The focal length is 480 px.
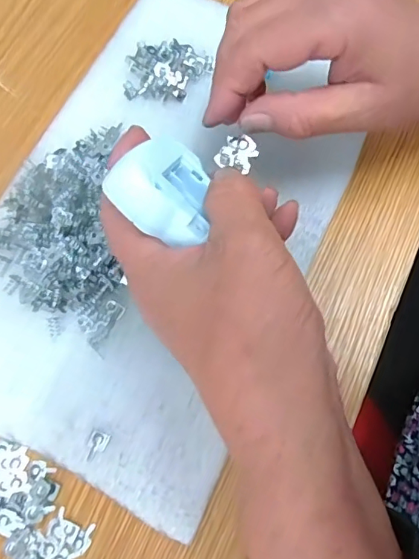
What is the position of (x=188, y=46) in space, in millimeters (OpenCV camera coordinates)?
(-14, -160, 323)

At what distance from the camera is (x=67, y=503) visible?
27.0 cm

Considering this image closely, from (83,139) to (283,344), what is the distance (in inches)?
7.97

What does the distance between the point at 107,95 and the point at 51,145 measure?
0.166 ft

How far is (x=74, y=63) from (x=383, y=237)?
0.796 feet

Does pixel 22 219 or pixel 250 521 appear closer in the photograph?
pixel 250 521

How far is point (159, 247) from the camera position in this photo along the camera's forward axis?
0.21 metres

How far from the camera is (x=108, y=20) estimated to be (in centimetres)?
34.5

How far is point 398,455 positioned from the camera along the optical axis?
0.34m

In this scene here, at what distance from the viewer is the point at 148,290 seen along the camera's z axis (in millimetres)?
199

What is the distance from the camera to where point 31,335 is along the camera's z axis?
279mm

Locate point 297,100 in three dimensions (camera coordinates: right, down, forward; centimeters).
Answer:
(4.1, -8.3, 21.4)

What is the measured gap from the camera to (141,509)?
256 millimetres

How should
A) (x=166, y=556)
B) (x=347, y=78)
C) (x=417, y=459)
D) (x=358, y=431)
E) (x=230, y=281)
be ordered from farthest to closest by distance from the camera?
1. (x=358, y=431)
2. (x=417, y=459)
3. (x=166, y=556)
4. (x=347, y=78)
5. (x=230, y=281)

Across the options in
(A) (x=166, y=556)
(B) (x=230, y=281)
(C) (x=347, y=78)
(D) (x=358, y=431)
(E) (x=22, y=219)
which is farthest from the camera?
(D) (x=358, y=431)

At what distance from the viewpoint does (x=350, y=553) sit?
16.8 cm

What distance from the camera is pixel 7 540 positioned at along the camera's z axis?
26.7 cm

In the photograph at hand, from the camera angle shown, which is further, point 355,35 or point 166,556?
point 166,556

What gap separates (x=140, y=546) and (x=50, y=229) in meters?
0.17

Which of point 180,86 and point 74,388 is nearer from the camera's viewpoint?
point 74,388

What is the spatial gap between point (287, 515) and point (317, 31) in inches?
7.40

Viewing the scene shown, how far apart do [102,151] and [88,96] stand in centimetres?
5.4

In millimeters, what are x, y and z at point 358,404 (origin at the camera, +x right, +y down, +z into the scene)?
(83, 68, 266)
